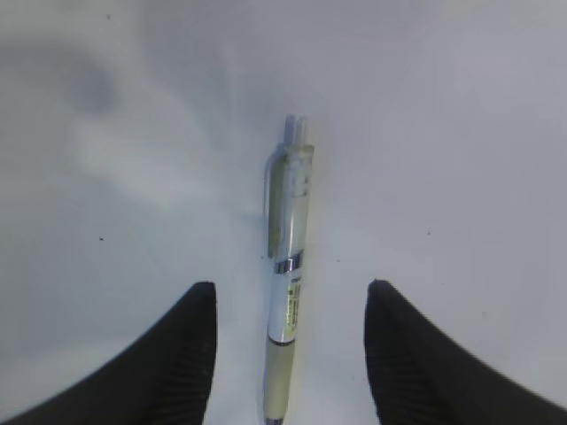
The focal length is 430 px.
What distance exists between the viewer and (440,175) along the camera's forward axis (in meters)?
0.174

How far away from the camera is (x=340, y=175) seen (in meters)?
0.173

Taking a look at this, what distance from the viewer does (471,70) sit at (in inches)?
6.41

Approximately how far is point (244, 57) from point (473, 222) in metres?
0.112

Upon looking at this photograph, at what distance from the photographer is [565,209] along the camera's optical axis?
0.178 m

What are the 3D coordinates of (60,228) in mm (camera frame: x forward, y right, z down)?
(180, -91, 13)

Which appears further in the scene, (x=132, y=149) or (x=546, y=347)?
(x=546, y=347)

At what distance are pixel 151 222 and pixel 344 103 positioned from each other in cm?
9.1

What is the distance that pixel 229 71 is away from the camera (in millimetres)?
163

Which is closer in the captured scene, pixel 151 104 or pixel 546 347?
pixel 151 104

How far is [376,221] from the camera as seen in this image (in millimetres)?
179

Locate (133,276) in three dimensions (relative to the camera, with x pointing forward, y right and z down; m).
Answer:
(0.186, -0.064, 0.033)

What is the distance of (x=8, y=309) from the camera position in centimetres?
19.0

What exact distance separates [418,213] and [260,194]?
65 mm

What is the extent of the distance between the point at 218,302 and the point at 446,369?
0.416ft

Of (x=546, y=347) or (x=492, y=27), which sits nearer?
(x=492, y=27)

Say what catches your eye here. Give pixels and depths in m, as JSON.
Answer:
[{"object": "pen", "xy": [287, 275], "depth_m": 0.175}]

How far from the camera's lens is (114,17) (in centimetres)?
15.8
